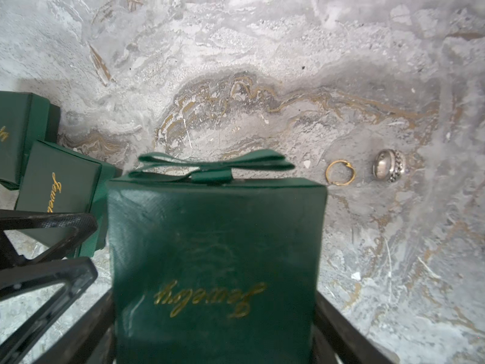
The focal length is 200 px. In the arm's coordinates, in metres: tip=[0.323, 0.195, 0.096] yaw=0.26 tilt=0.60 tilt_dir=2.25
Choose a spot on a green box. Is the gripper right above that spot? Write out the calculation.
Green box: pixel (66, 178)
Where the gripper would land: (241, 249)
Offset right in the image ≈ -0.152 m
Offset up in the image ≈ 0.057 m
Image right, in the arm's axes = (cos(yaw), sin(yaw)) = (cos(0.26), sin(0.26)) = (0.966, 0.257)
Image up, in the arm's axes = (-sin(yaw), cos(yaw)) = (-0.257, 0.966)
Move = offset right · image right + offset up · image up = -0.152 · (0.966, 0.257) + 0.057 · (-0.257, 0.966) = (-0.161, 0.016) m
Goal = tip + move = (0.323, 0.195) + (-0.161, 0.016) = (0.162, 0.211) m
Distance to move = √((-0.161)² + 0.016²) = 0.162 m
Lined up (within 0.02 m)? 0.162 ≥ 0.02, so no
